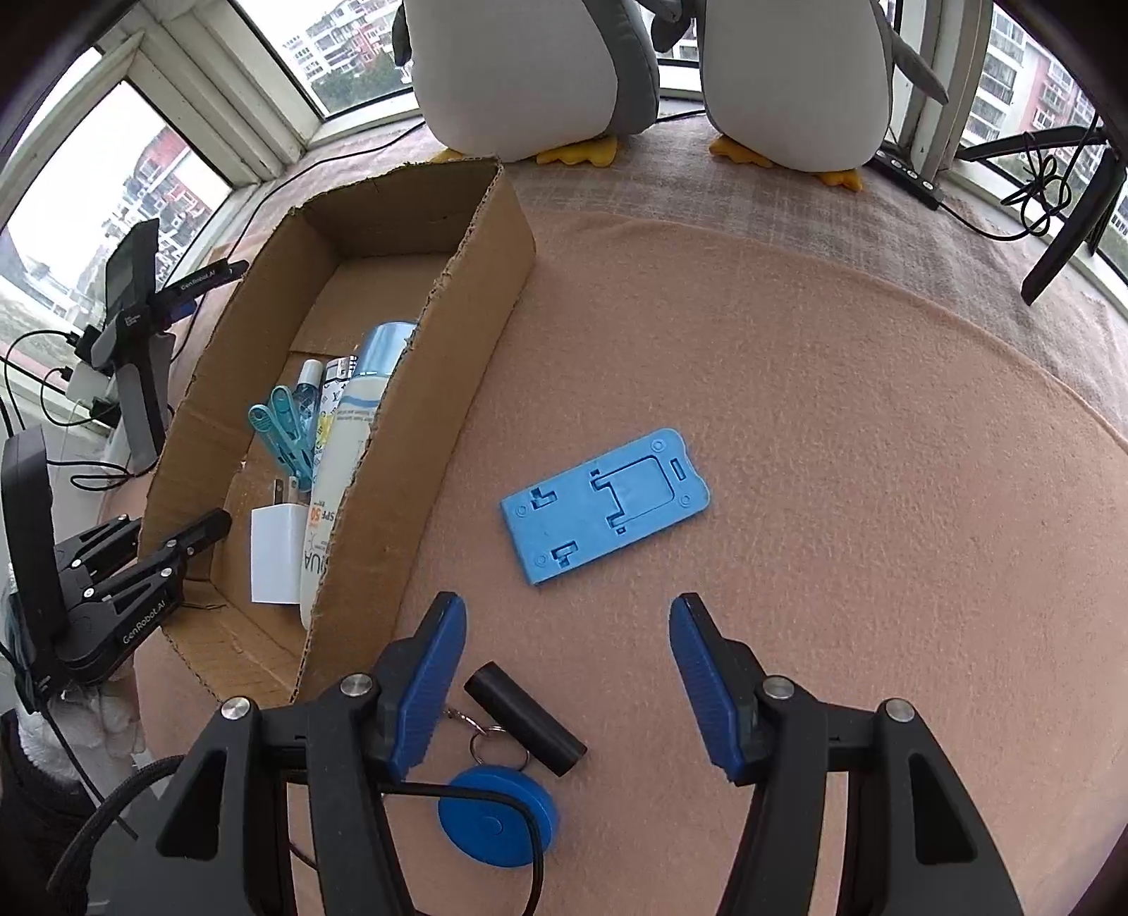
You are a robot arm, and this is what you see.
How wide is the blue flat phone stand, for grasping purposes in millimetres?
37 millimetres.
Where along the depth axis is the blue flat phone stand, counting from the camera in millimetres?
168 millimetres.
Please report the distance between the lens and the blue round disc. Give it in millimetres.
136 millimetres.
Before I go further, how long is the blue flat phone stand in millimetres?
77 millimetres.
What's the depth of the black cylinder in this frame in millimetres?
147 millimetres.
